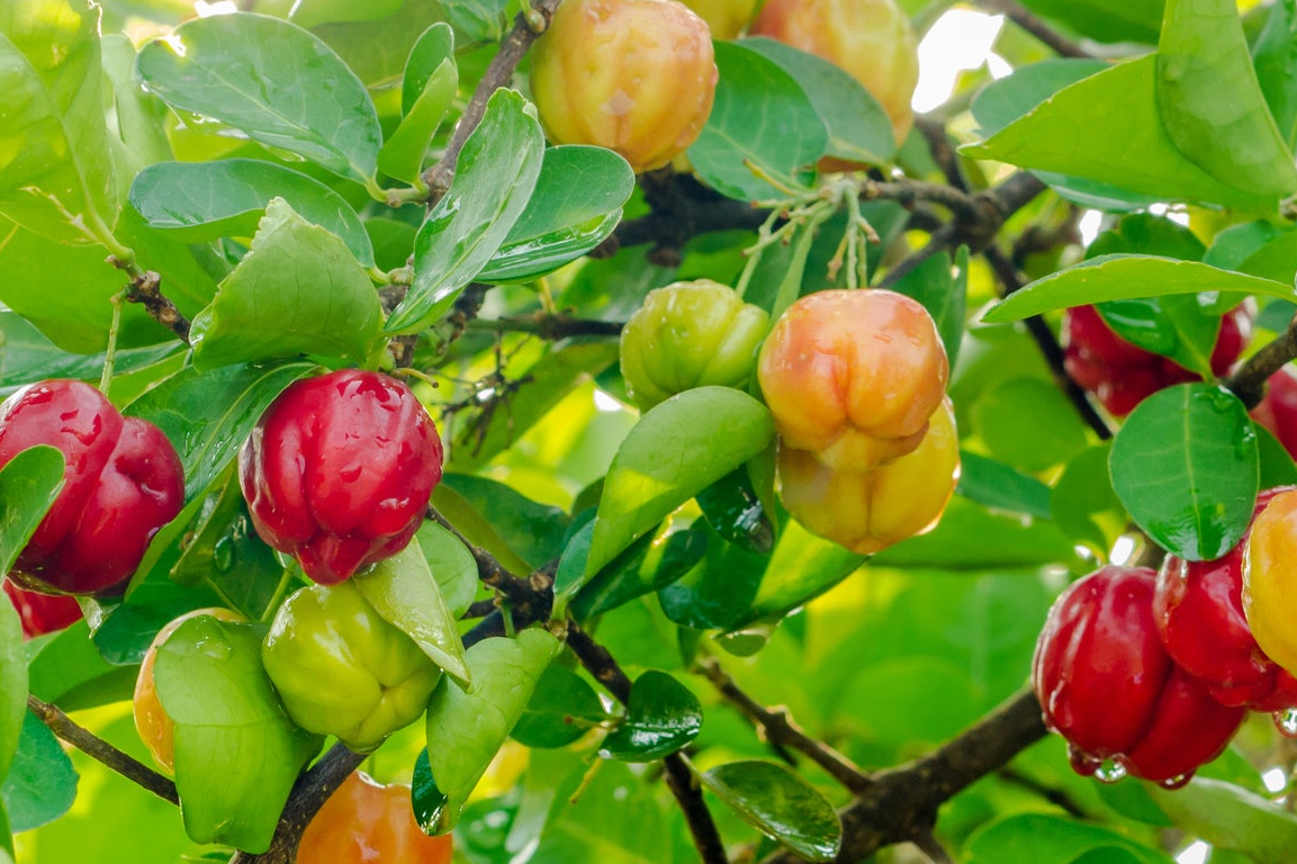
[INFO] estimated width of the red ripe fruit at (1222, 633): 22 mm
[INFO] the yellow-green fruit at (344, 665) span across: 19 mm
[INFO] line length the yellow-green fruit at (344, 665) to the dark red fruit at (91, 483): 32 mm
[INFO] front-most of the yellow-green fruit at (344, 665), the red ripe fruit at (1222, 633): the yellow-green fruit
